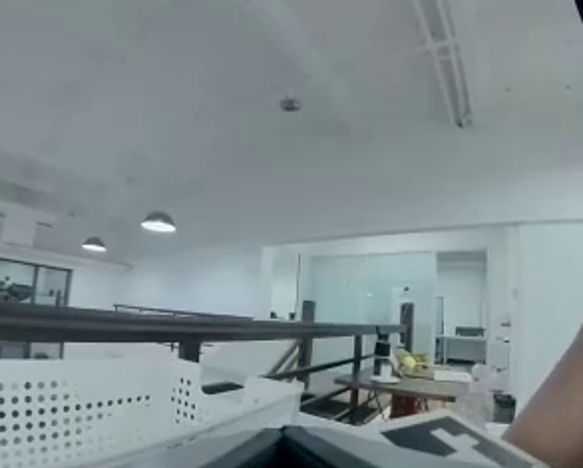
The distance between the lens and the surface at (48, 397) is 0.25 m.
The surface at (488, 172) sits 3.09 m from the camera.
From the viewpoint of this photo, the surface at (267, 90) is 3.36 m away.
